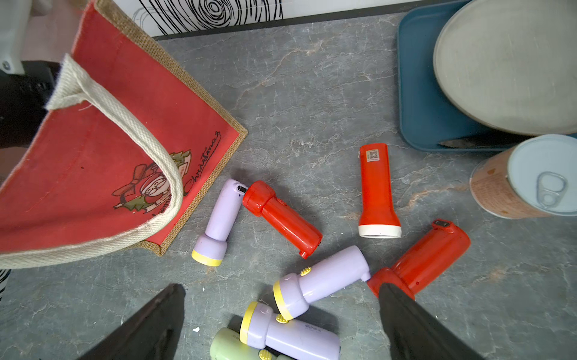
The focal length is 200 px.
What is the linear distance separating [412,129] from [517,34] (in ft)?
0.570

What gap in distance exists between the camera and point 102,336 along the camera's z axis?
347 mm

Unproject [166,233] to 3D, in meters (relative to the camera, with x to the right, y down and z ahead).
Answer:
(-0.199, 0.087, 0.346)

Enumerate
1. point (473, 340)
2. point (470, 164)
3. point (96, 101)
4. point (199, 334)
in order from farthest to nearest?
point (199, 334)
point (470, 164)
point (473, 340)
point (96, 101)

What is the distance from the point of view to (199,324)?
31.0cm

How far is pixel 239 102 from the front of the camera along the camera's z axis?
1.241 feet

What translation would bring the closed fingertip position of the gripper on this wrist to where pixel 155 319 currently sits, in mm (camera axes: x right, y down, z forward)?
(-47, -3, -21)

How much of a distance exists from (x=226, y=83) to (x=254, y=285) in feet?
1.129

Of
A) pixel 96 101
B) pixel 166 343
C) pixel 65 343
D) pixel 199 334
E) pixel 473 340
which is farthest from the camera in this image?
pixel 65 343

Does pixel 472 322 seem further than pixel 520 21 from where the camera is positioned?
No

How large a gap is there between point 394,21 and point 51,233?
51.0 cm

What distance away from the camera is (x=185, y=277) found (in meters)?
0.332

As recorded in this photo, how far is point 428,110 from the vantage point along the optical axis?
28.7cm

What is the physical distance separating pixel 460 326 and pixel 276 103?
381 millimetres

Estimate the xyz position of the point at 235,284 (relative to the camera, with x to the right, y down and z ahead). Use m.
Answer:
(-0.072, 0.151, 0.310)

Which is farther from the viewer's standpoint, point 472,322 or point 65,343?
point 65,343

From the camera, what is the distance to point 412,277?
22.8 cm

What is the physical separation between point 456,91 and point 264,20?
378 millimetres

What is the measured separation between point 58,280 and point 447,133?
721 millimetres

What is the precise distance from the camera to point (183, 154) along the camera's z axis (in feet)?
0.872

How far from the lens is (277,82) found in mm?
366

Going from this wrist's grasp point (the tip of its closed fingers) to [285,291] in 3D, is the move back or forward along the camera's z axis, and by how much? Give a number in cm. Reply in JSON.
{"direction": "forward", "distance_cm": 15.5}

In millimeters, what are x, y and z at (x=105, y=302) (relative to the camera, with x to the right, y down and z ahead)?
(-316, 206, 359)

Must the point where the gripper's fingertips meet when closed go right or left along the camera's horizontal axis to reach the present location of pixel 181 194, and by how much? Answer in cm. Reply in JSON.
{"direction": "left", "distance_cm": 10.8}

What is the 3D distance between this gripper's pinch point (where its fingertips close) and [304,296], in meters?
0.177

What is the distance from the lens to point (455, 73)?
277mm
